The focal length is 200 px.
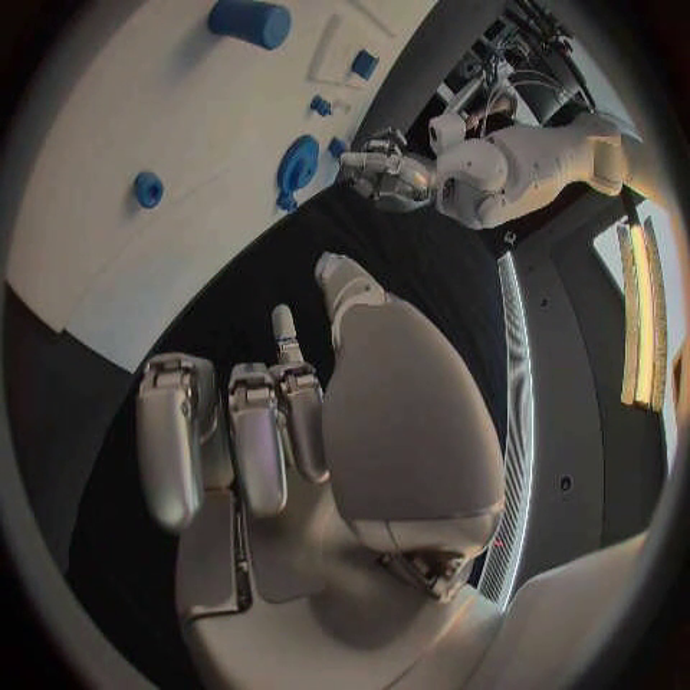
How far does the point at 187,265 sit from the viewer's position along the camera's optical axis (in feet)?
0.447

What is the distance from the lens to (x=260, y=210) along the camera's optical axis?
0.635ft

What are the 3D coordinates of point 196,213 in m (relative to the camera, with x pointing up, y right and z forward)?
(0.080, -0.110, 0.110)

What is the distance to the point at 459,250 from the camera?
136.8 centimetres

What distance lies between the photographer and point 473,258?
57.62 inches

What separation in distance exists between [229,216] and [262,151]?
0.057 metres

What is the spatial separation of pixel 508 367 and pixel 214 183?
6.105 feet

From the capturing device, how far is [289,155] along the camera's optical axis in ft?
0.518

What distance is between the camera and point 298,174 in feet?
0.584

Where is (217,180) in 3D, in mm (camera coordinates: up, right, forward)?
(99, -93, 109)

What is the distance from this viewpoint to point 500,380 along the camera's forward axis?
1143 millimetres

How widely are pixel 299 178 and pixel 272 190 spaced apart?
33 mm

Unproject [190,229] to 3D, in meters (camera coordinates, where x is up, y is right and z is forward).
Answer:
(0.072, -0.118, 0.114)

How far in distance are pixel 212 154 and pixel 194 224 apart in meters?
0.049

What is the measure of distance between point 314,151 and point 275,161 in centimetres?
4.9

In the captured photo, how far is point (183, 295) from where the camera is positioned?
15.4cm

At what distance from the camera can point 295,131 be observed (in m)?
0.143
